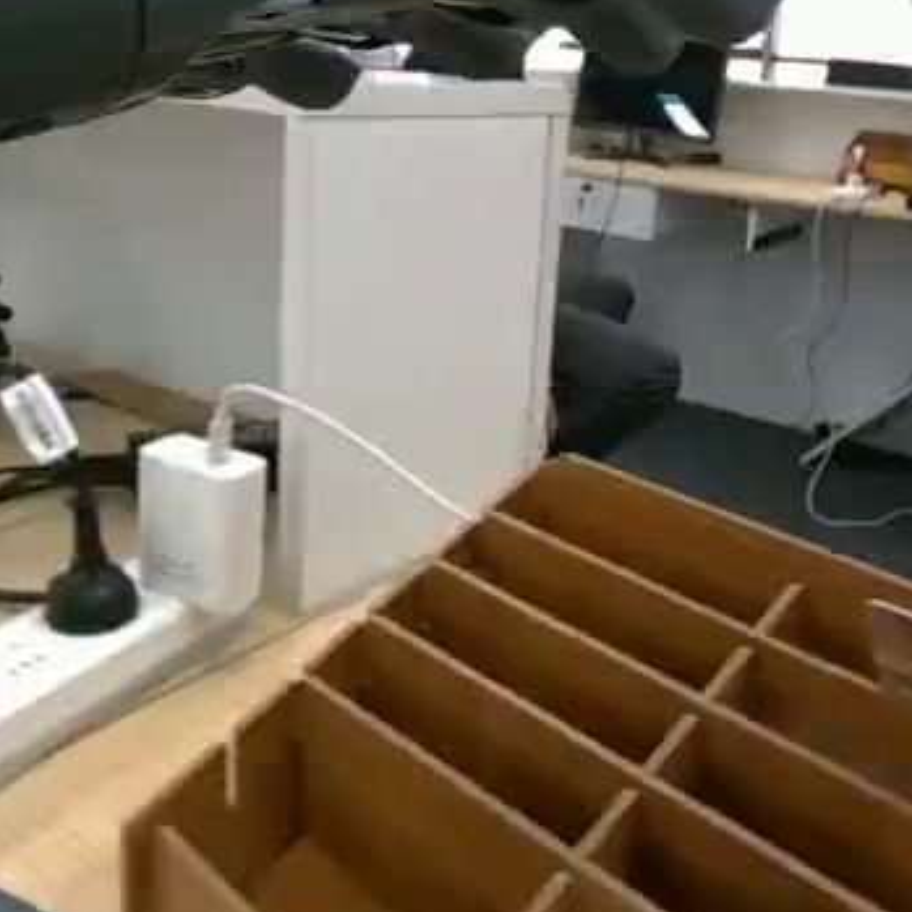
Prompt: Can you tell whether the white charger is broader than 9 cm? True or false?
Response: False

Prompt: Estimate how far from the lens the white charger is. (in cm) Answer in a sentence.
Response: In camera coordinates, the white charger has a depth of 45.9 cm.

